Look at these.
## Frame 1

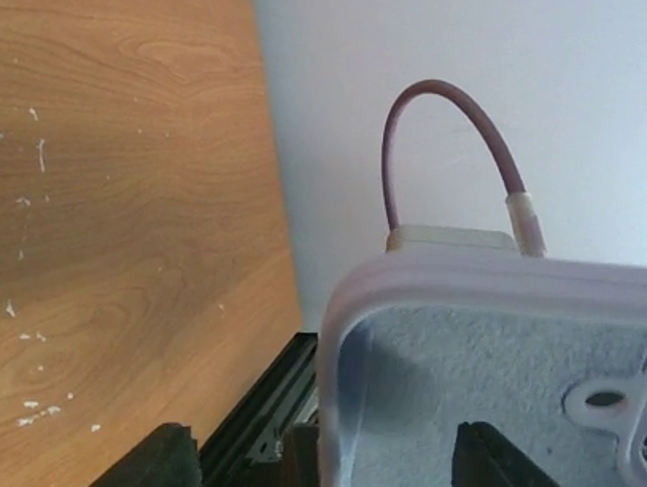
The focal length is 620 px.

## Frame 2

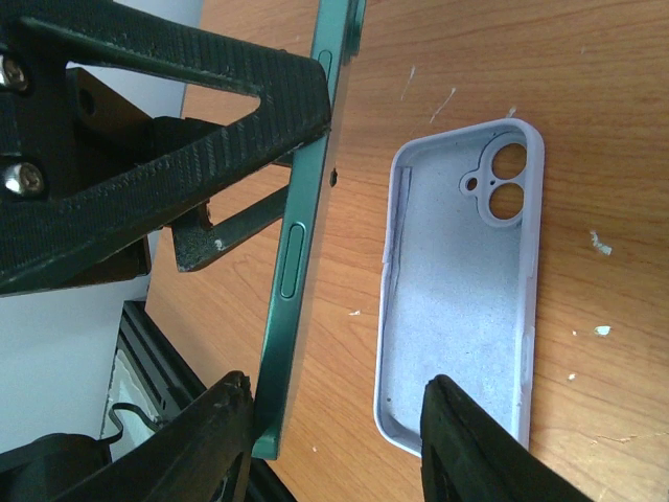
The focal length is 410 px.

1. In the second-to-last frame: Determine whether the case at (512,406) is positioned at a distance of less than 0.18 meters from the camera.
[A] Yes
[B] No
A
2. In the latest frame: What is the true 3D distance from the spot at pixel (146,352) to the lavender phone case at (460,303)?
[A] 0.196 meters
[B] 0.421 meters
B
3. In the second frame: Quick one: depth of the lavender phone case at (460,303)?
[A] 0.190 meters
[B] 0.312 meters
A
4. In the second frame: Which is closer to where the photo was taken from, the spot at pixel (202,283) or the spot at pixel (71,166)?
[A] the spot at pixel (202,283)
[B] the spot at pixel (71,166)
B
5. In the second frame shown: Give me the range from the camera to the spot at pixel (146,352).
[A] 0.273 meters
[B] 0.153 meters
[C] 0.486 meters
C
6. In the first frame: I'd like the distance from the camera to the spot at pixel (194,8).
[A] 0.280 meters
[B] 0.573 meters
B
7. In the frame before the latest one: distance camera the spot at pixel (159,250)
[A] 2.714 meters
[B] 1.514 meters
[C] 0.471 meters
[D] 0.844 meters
C
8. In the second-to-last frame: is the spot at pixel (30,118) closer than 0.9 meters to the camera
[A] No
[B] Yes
B
